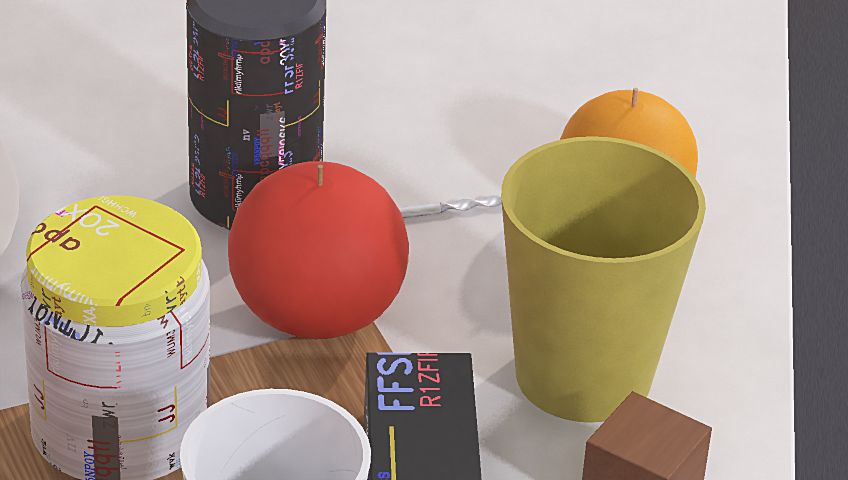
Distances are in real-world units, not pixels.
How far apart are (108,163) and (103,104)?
2.01 inches

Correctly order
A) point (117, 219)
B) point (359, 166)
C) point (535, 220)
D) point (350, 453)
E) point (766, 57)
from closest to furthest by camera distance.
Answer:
point (350, 453), point (117, 219), point (535, 220), point (359, 166), point (766, 57)

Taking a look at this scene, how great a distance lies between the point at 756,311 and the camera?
1236 millimetres

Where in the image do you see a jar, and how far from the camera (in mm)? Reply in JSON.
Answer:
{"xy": [115, 337], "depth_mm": 1063}

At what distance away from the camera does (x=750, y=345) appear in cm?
121.6

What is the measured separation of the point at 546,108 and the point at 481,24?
3.29 inches

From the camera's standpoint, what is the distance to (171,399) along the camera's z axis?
1095 millimetres

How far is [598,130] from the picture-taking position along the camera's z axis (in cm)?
124.6

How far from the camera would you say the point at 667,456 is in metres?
1.096

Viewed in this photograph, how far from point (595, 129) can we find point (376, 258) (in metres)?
0.149

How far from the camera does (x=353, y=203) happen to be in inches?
45.78

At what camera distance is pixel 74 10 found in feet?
4.626

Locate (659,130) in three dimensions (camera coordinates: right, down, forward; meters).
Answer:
(0.114, -0.053, 1.245)

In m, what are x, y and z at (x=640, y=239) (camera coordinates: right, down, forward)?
(0.099, 0.000, 1.179)

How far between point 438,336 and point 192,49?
0.584 feet

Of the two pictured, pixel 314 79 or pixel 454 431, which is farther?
pixel 314 79

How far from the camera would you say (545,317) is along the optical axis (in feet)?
3.706

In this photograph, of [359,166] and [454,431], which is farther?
[359,166]
